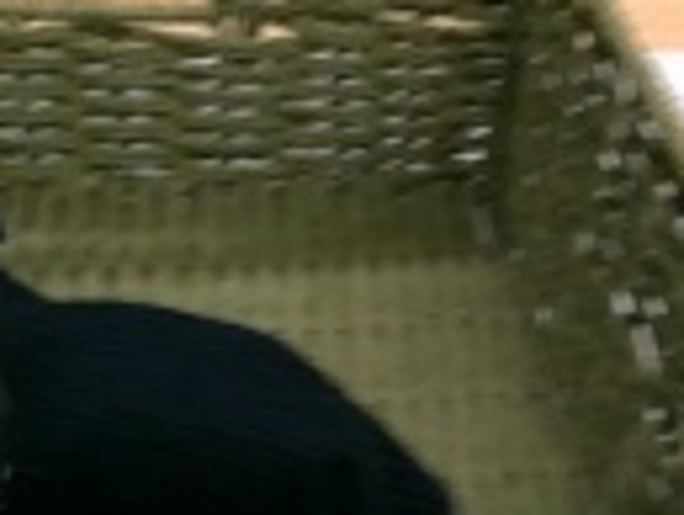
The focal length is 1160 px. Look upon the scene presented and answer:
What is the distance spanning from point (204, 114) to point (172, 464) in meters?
0.234

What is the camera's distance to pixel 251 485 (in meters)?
0.124

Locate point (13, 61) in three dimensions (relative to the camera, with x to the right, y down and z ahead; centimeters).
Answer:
(-9.0, -5.5, 33.0)

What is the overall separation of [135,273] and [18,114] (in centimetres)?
5.7

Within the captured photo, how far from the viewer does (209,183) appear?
14.47 inches

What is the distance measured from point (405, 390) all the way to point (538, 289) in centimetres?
4.8

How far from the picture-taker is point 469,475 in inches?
11.96

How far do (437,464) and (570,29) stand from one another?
11.8 cm

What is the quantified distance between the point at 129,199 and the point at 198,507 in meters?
0.247

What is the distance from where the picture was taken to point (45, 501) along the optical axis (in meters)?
0.127

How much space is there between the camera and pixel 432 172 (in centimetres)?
37.4

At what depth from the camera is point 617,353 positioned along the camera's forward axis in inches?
10.60

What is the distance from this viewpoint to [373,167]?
369 millimetres

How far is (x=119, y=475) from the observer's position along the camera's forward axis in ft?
0.410

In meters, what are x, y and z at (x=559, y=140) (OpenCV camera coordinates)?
(0.058, -0.031, 0.301)

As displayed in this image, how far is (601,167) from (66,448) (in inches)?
6.96

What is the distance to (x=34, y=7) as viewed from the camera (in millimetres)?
319

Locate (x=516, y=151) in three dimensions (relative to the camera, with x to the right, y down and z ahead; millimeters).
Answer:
(52, -32, 337)
